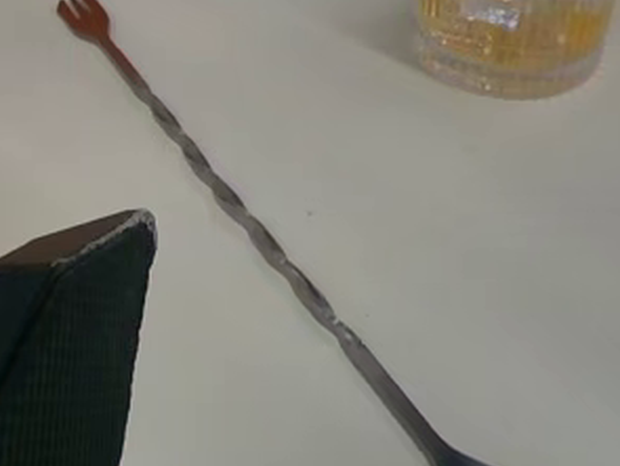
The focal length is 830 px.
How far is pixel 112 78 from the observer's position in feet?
0.936

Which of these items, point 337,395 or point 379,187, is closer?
point 337,395

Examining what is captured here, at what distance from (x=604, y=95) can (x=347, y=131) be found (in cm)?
8.9

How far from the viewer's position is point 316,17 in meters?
0.307

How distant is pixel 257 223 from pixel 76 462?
0.523 ft

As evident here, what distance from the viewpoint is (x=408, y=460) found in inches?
7.35

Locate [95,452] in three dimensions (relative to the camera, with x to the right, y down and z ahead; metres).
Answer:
(-0.020, 0.021, 0.083)

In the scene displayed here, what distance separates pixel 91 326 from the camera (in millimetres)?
82

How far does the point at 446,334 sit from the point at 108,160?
118mm

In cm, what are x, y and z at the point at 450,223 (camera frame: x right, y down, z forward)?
(4.0, -0.3, 23.5)

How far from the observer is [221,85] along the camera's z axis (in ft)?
0.925

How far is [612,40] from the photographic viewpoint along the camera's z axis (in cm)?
29.3

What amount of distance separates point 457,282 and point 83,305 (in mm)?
153

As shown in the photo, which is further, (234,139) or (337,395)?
(234,139)

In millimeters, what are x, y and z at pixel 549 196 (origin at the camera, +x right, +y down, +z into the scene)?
(71, -11, 242)

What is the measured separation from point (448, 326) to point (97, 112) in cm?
13.8

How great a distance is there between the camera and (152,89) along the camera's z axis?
281 millimetres

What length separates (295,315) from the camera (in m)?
0.214

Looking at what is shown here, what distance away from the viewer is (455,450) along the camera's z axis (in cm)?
18.8

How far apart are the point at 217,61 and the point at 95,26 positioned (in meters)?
0.051
